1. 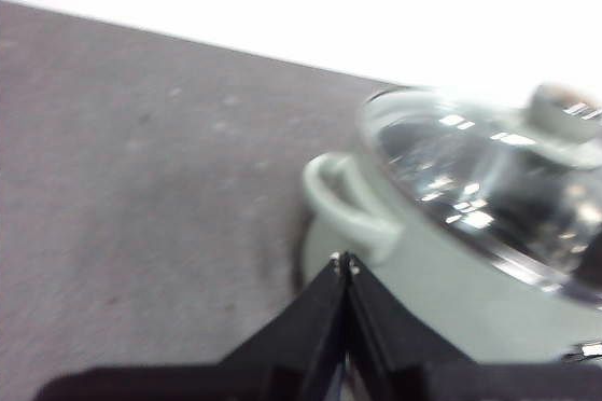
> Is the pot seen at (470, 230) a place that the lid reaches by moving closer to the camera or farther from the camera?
closer
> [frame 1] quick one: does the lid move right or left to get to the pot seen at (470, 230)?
left
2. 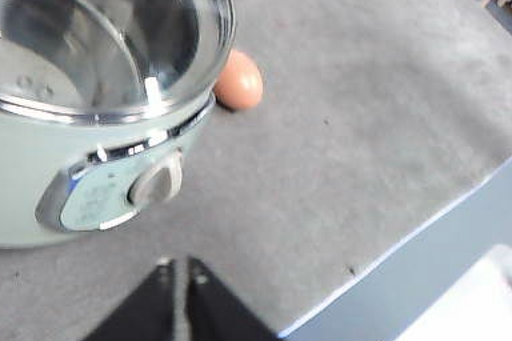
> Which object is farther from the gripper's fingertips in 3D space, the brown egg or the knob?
brown egg
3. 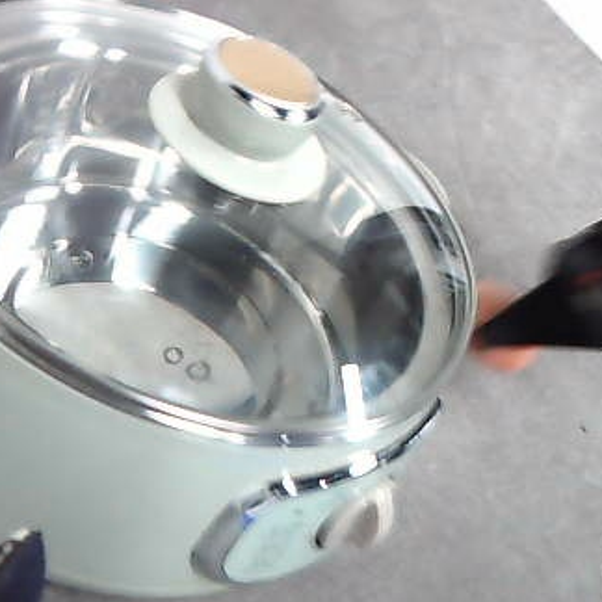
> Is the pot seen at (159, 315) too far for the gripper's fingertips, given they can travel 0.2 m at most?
Yes.
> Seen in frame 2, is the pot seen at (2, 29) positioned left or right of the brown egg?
left
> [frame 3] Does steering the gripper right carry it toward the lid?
No.
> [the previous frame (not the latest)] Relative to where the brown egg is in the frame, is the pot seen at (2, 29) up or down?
up
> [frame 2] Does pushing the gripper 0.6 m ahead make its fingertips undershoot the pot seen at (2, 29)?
No.
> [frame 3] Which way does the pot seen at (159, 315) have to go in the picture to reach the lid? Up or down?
up
